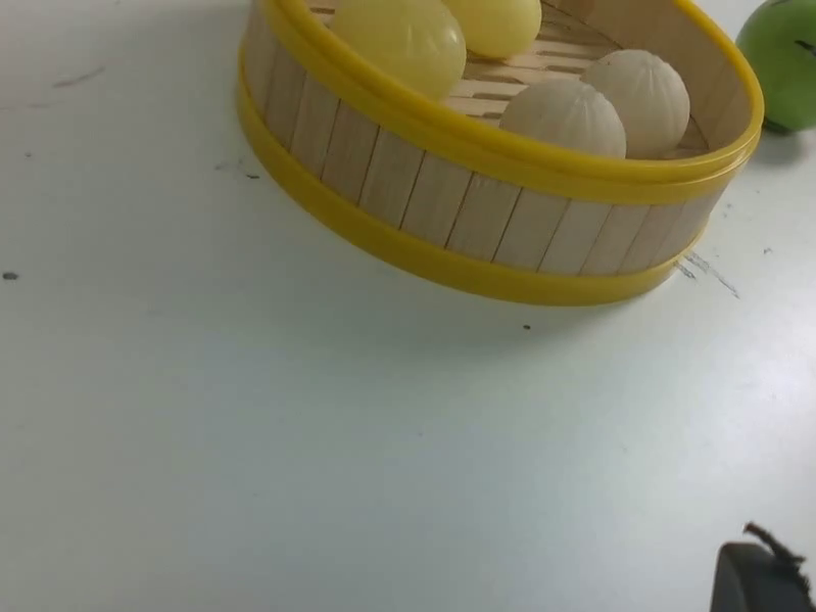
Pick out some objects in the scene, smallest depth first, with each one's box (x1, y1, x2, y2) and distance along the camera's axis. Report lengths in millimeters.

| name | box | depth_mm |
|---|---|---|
| yellow bamboo steamer basket | [238, 0, 764, 305] | 331 |
| white round bun | [500, 79, 626, 158] | 350 |
| yellow round fruit | [330, 0, 467, 100] | 358 |
| white round bun | [582, 50, 690, 159] | 391 |

